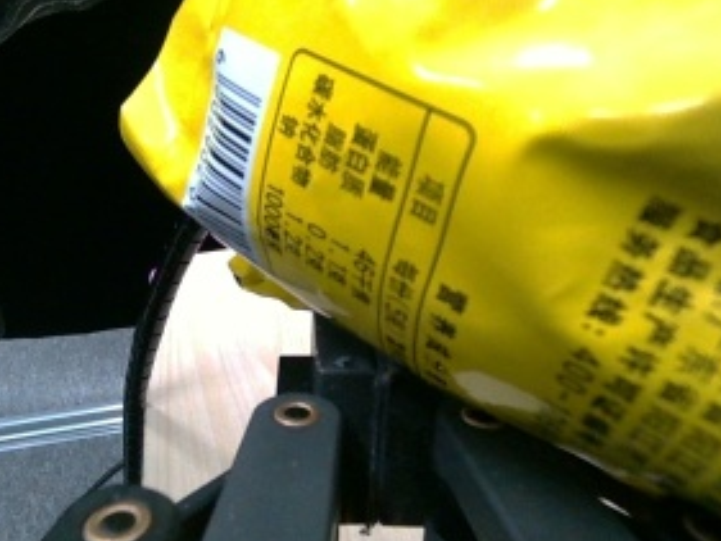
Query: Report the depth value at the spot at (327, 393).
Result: 8.0 cm
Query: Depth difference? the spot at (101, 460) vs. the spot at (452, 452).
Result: 95.7 cm
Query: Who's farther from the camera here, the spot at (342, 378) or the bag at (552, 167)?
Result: the spot at (342, 378)
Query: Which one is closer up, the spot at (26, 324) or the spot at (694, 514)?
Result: the spot at (694, 514)
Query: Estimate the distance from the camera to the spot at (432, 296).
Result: 6.3 cm
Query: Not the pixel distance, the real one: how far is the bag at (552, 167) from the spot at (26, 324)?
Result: 117.6 cm
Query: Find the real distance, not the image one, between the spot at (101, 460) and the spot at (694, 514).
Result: 115.7 cm
